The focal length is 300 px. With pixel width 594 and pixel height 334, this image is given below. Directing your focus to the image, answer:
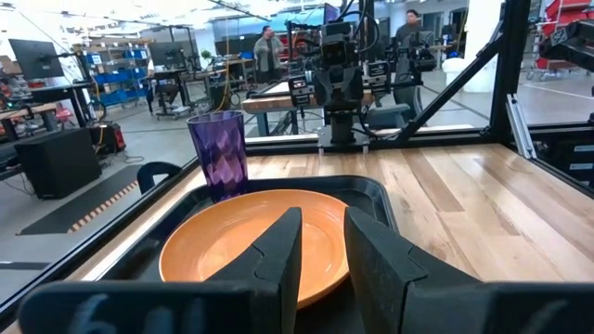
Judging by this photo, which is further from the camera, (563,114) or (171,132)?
(171,132)

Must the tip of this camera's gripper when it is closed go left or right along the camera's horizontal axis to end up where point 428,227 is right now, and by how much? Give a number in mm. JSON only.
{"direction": "right", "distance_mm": 170}

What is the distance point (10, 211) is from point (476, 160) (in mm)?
3704

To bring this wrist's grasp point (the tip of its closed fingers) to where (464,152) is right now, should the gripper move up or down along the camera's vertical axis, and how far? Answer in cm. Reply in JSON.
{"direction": "up", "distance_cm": 5.8}

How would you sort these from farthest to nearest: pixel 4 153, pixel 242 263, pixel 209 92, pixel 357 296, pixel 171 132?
pixel 209 92
pixel 171 132
pixel 4 153
pixel 357 296
pixel 242 263

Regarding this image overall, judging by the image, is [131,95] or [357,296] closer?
[357,296]

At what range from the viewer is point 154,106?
19.792 ft

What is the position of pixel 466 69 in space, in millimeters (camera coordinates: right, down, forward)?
(374, -226, 668)

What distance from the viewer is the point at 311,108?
23.05 inches

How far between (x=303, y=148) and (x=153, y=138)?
4.375 metres

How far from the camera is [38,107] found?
334.3cm

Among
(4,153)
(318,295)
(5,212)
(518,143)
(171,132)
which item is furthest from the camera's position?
(171,132)

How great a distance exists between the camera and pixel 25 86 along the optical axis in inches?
141.71

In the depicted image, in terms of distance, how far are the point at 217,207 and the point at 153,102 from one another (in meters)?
6.327

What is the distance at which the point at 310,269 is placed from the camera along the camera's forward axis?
1.157 ft

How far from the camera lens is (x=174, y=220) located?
49.1 centimetres

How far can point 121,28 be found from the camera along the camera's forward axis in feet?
16.635

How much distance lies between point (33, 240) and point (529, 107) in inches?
201.49

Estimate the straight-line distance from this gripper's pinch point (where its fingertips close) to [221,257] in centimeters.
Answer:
31.8

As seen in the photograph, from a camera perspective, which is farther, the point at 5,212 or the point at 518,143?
the point at 5,212

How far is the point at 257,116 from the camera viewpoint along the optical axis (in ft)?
5.965

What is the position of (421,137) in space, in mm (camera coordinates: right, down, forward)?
(299, -78, 733)

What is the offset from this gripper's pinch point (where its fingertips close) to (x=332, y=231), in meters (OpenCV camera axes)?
(0.036, 0.066, 0.305)

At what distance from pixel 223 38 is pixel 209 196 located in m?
5.324

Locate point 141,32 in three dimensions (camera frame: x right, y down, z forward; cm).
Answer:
(-275.0, -240.1, 518.5)

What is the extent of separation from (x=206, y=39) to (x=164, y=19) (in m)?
0.736

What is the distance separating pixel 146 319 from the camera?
3.6 cm
